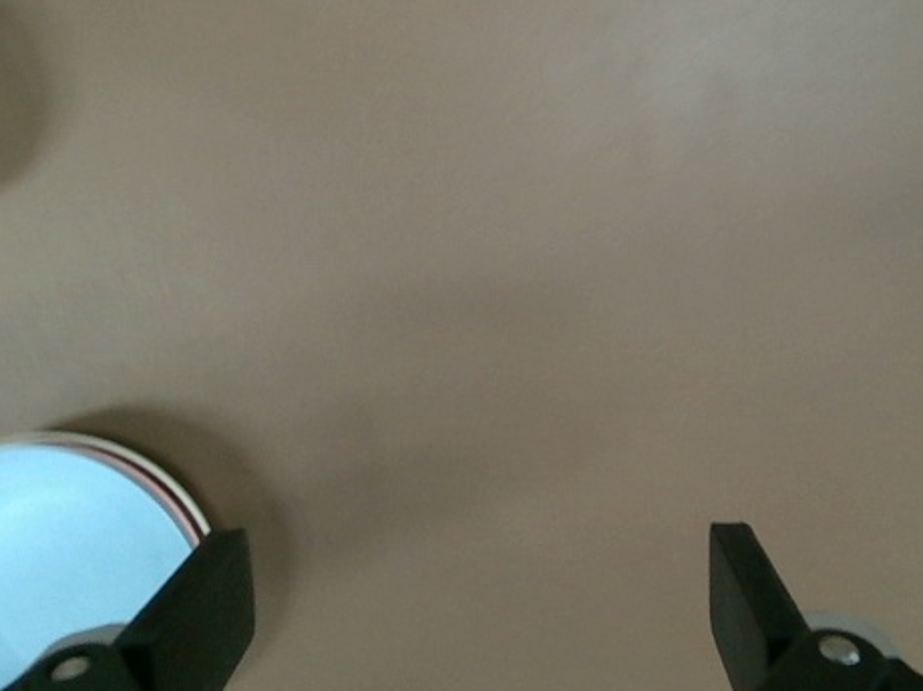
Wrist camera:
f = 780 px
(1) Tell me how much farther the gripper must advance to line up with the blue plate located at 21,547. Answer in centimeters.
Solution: ~27.8 centimeters
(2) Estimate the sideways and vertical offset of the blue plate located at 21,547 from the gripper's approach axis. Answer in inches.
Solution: left: 11.4 inches and down: 5.6 inches
